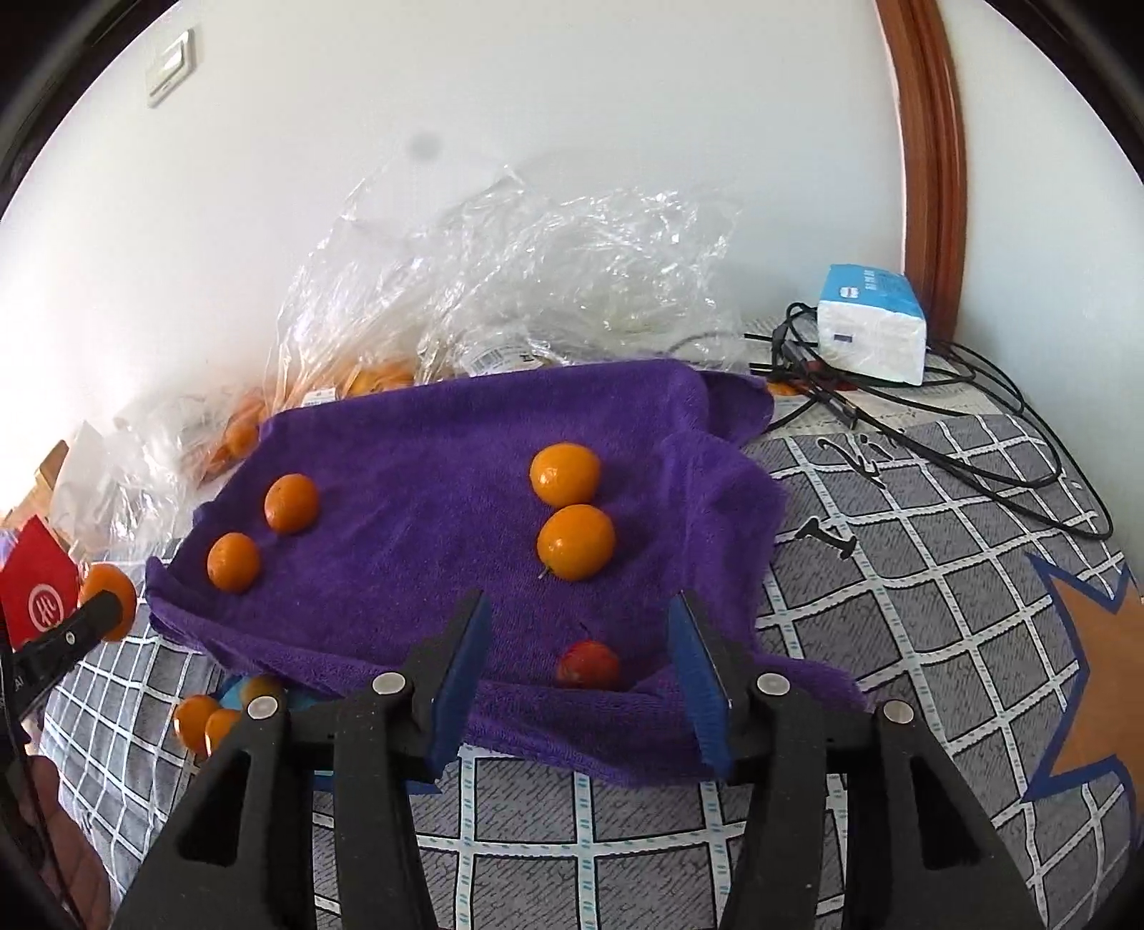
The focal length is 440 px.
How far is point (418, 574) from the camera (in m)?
0.21
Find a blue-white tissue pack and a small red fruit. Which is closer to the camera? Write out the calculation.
Blue-white tissue pack: pixel (867, 333), depth: about 25.8 cm
Small red fruit: pixel (589, 664), depth: about 14.0 cm
Depths: 14.0 < 25.8
Closer: small red fruit
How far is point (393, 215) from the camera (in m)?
0.33
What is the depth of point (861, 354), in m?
0.27
